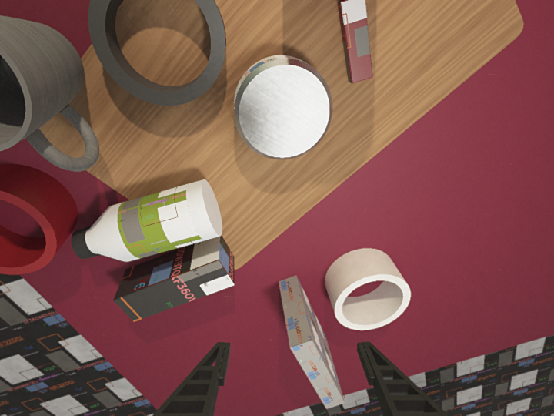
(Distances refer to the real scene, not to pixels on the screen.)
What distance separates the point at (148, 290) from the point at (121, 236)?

about 0.07 meters

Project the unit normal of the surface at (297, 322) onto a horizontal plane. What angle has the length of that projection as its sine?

about 90°

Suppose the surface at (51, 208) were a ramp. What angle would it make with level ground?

about 90°

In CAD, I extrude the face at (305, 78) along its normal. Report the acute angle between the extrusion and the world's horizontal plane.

about 90°

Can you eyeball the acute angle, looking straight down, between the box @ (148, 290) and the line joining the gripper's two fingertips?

about 21°

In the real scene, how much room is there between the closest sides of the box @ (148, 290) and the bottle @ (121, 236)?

about 0.02 meters

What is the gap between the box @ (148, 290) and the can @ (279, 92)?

about 0.11 meters

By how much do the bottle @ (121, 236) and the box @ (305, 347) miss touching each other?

about 0.12 meters

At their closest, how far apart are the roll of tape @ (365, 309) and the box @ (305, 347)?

about 0.03 meters

